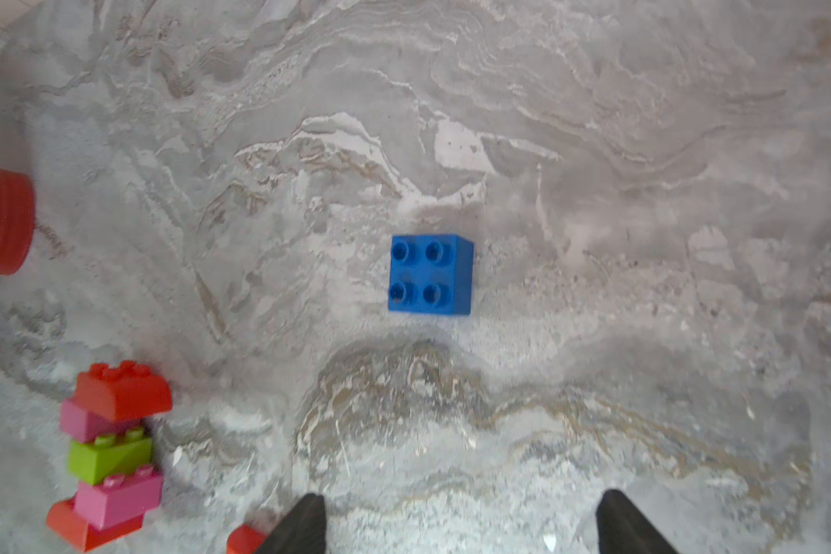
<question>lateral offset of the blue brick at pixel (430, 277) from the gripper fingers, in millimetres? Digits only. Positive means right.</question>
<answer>-16</answer>
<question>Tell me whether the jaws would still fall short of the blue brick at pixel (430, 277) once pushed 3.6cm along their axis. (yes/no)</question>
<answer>yes</answer>
